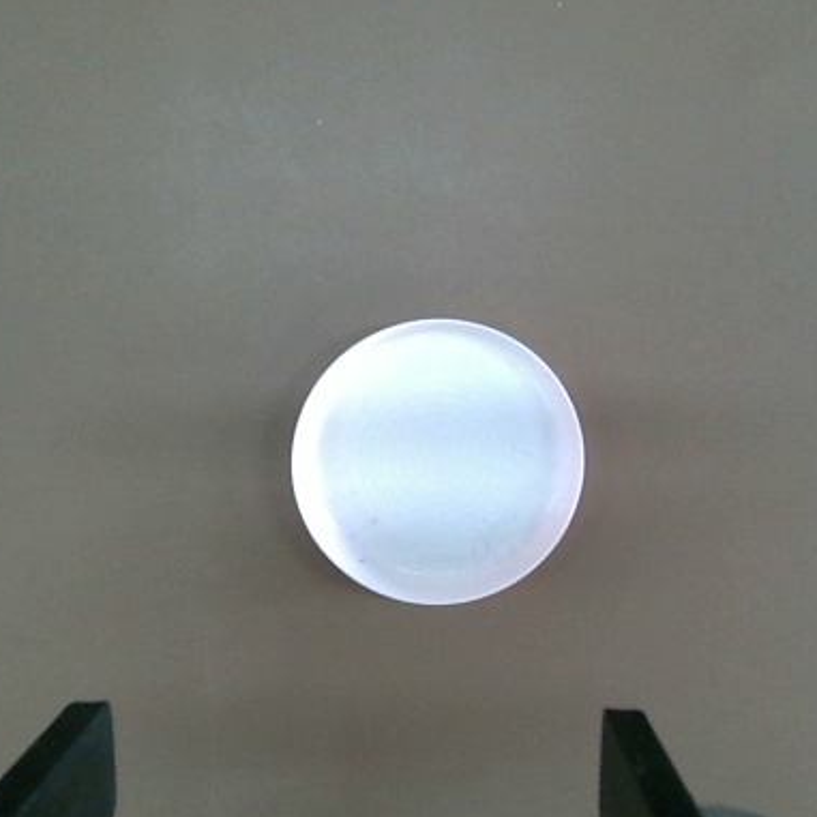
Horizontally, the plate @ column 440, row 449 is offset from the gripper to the right.
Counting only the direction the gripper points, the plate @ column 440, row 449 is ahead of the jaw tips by 374 mm.
